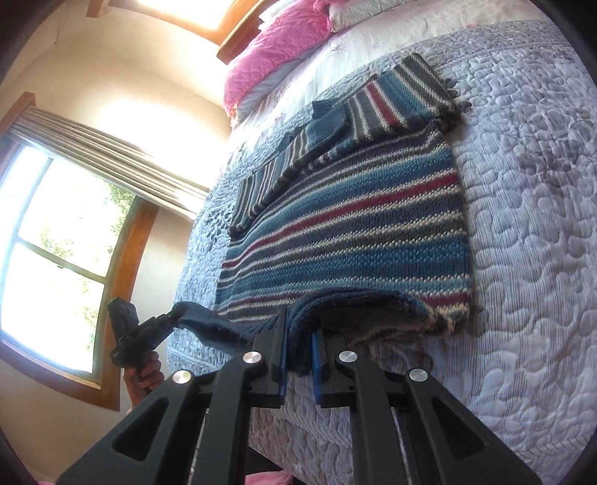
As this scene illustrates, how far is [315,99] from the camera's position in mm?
481

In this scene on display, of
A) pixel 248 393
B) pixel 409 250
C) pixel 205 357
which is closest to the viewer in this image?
pixel 248 393

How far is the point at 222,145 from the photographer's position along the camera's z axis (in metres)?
1.851

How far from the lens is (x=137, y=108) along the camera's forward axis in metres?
1.224

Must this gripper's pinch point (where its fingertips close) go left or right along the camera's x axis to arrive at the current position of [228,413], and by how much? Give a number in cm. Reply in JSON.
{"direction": "left", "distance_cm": 2.0}

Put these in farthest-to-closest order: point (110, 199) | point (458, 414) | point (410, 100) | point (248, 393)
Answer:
point (110, 199)
point (410, 100)
point (248, 393)
point (458, 414)

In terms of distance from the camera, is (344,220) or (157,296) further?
(157,296)

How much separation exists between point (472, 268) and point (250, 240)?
0.392 metres

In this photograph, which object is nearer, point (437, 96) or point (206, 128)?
point (437, 96)

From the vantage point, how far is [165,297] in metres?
1.322

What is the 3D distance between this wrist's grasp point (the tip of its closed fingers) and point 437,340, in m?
0.114

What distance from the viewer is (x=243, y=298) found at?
15.80 inches

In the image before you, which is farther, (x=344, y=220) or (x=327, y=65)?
(x=327, y=65)

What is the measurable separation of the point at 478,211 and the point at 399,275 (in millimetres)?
97

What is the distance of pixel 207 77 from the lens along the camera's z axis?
154.7 cm

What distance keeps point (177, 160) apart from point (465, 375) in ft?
5.932

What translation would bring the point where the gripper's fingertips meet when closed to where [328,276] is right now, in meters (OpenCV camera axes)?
(0.034, -0.011, 0.134)

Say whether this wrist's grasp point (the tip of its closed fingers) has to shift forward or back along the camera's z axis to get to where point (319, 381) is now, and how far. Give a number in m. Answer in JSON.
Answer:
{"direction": "back", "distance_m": 0.060}

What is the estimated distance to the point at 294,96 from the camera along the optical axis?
56.8 cm

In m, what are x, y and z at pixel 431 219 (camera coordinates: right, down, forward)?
(0.121, -0.031, 0.182)

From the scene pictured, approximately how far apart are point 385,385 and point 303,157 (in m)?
0.365

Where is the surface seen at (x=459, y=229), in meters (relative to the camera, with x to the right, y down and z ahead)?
(0.133, -0.021, 0.156)

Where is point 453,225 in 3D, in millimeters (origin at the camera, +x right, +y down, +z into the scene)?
(132, -25, 162)

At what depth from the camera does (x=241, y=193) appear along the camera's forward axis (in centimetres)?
61.0

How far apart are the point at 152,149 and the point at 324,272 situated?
5.396 feet

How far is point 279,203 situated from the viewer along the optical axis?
0.418 metres

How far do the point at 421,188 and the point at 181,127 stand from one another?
2039mm
